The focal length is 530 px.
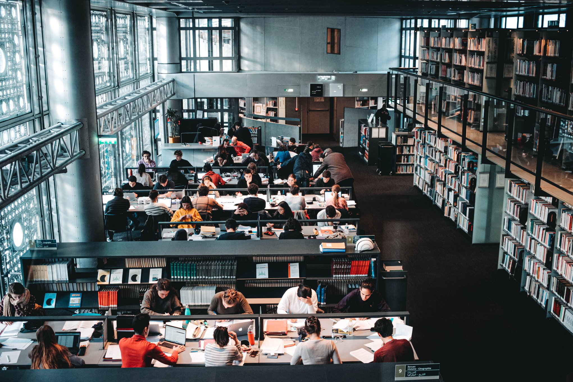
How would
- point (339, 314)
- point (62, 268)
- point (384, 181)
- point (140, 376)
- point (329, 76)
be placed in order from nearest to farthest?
point (140, 376) < point (339, 314) < point (62, 268) < point (384, 181) < point (329, 76)

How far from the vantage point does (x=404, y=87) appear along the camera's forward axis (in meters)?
12.7

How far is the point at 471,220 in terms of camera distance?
10492 millimetres

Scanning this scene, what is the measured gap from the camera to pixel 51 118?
308 inches

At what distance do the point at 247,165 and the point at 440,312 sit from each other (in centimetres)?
634

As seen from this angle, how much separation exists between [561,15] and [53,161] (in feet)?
35.6

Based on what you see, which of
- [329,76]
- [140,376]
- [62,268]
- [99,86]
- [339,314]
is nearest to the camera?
[140,376]

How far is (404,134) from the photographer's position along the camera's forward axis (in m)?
15.6

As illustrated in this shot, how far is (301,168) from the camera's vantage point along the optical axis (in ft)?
40.5

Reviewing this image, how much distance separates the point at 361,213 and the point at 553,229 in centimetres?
507

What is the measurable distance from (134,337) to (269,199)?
548cm

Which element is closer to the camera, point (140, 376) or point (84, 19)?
point (140, 376)

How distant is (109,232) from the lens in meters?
9.93

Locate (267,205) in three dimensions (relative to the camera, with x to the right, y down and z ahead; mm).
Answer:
(-344, 267, 9859)

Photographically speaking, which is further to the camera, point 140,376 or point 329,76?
point 329,76

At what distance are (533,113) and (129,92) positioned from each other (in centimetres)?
923

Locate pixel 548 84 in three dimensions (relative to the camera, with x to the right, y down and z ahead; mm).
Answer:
(4603, -1869, 9375)

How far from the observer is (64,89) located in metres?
7.68

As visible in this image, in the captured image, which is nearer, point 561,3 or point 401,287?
point 401,287

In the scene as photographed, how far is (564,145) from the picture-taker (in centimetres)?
621

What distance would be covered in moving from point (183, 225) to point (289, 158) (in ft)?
18.0

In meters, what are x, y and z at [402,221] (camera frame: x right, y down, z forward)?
(2.52, 0.66, 11.63)

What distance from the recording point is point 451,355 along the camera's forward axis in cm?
661
